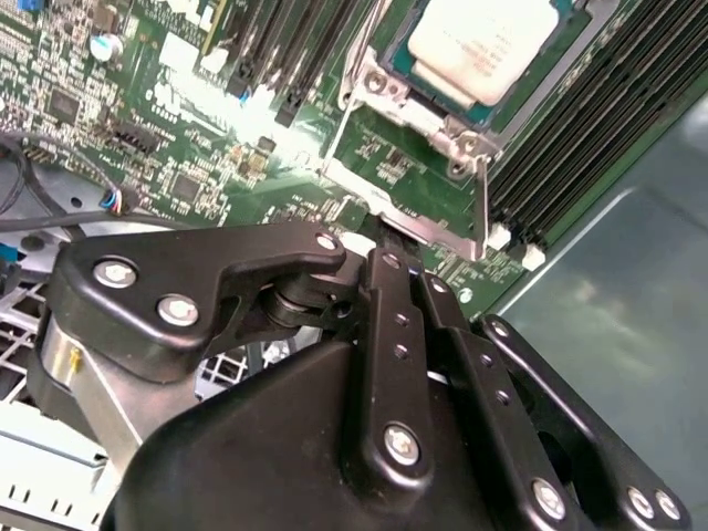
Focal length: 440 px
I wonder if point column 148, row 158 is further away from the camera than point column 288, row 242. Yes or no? Yes.
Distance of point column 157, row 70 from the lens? 176 mm.
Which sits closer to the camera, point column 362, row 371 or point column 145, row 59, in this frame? Point column 362, row 371.
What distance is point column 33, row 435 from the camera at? 179 mm.
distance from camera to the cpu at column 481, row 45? 160 mm.
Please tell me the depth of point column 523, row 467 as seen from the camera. 68 mm.
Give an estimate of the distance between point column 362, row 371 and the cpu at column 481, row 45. 138 mm.
